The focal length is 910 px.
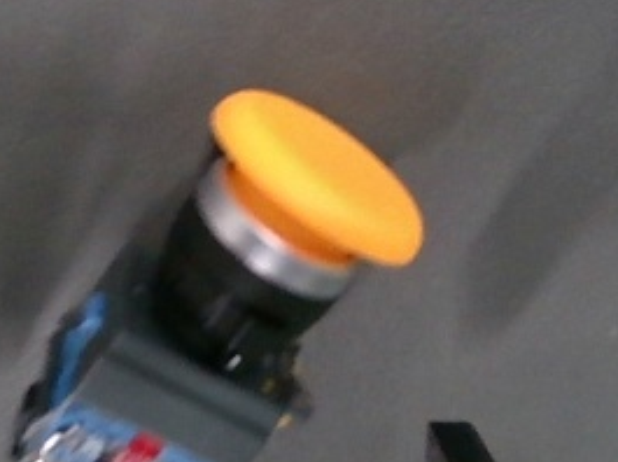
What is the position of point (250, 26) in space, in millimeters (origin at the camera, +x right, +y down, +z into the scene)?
(-10, -34, 148)

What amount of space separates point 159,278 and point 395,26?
58mm

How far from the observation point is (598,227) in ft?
0.579

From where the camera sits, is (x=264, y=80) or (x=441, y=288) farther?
(x=441, y=288)

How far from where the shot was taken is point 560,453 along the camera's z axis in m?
0.198

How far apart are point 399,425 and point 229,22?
0.292 ft

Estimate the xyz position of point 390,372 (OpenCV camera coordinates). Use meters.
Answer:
(0.015, 0.027, 0.182)

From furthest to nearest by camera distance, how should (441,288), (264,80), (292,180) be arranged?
(441,288)
(264,80)
(292,180)

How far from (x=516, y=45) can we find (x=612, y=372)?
72 millimetres

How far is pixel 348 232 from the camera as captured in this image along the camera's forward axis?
13.5cm

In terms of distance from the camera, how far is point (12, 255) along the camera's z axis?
6.22 inches

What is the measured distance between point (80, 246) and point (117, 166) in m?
0.017

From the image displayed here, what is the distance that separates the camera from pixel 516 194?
6.72 inches

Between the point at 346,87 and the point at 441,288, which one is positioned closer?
the point at 346,87

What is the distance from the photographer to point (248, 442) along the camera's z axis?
0.154 meters

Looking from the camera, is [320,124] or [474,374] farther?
[474,374]

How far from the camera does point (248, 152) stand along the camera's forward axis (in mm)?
134

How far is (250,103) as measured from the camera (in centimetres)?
14.0

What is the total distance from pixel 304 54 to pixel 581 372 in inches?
3.45

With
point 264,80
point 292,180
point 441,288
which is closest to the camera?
point 292,180

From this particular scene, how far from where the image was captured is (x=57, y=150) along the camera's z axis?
0.151 meters

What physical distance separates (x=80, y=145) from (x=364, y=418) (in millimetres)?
79

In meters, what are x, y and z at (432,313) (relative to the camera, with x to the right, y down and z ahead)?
(0.023, 0.015, 0.178)
